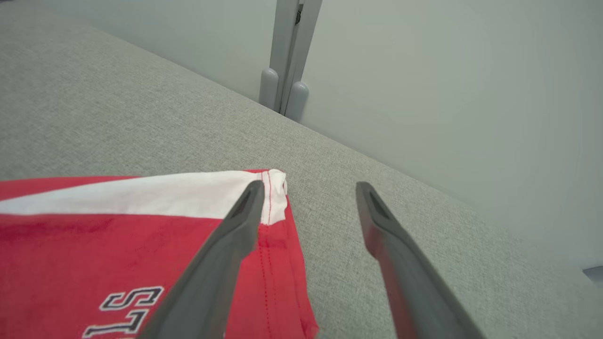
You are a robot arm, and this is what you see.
Does the spot at pixel x=299, y=307 or the spot at pixel x=381, y=176 sit farther from the camera? Answer in a sentence.
In terms of distance to the camera, between the spot at pixel x=299, y=307 and the spot at pixel x=381, y=176 the larger belongs to the spot at pixel x=381, y=176.

Is the garment at x=93, y=245 out past 5 centimetres from the camera?
Yep

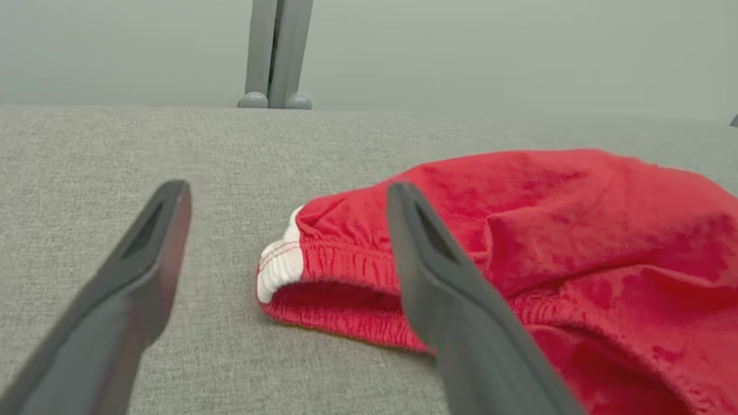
Does the spot at pixel x=709, y=106 or the spot at pixel x=683, y=209 sit farther from the camera? Answer in a sentence.
In terms of distance to the camera, between the spot at pixel x=709, y=106 and the spot at pixel x=683, y=209 the larger belongs to the spot at pixel x=709, y=106.

Is the spot at pixel x=638, y=24 out past 200 centimetres from the camera?
Nope

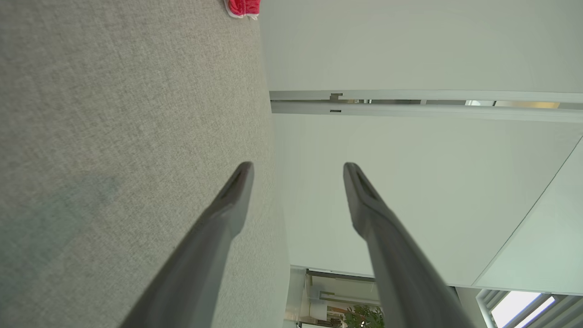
Does the spot at pixel x=536, y=169 or the spot at pixel x=159, y=38 sit farther from the camera? Answer in a sentence.
In terms of distance to the camera, between the spot at pixel x=536, y=169 and the spot at pixel x=159, y=38 the larger belongs to the spot at pixel x=536, y=169.

Is the spot at pixel x=105, y=185 out past 25 centimetres from the camera?
Nope

